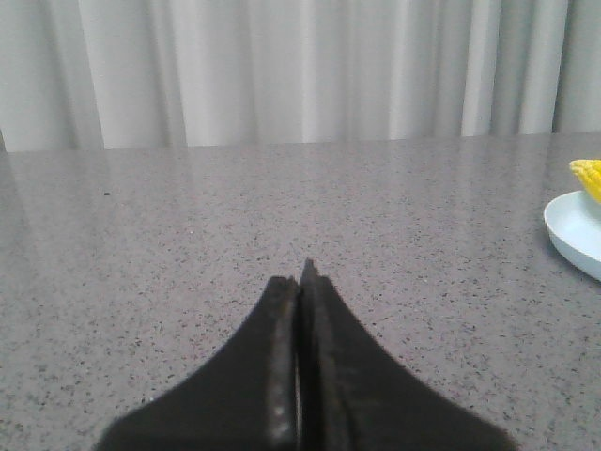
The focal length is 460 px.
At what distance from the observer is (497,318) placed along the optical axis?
0.279m

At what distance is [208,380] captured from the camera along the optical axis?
2.65 inches

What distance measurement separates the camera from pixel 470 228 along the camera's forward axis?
0.396 m

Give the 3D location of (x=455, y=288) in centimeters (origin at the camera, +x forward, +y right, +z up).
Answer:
(31.1, 10.4, -5.7)

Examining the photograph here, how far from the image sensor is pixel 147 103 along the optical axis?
703 millimetres

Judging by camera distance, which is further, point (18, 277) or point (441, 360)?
point (18, 277)

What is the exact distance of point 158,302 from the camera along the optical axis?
31.2 centimetres

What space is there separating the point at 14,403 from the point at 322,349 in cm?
22.4

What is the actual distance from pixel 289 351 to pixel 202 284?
261mm

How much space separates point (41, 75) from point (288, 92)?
0.364m

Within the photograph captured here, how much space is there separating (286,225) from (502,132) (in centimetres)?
45.5

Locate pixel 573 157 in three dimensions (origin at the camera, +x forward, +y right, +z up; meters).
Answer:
(0.578, 0.338, 0.059)

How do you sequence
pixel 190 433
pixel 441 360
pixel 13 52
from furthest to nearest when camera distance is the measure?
pixel 13 52
pixel 441 360
pixel 190 433

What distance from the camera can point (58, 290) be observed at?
33.1cm

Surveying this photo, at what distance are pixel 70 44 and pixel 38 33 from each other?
4.5 cm

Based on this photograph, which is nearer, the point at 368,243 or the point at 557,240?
the point at 557,240

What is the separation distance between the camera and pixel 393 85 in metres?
0.680

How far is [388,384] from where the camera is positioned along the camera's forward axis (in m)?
0.068

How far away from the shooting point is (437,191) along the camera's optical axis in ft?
1.591

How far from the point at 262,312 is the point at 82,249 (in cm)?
34.7

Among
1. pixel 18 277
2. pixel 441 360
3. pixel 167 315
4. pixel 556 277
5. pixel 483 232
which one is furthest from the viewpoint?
pixel 483 232

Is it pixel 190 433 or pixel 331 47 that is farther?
pixel 331 47

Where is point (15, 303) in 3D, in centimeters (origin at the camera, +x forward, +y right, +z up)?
(31.7, -19.5, -6.8)
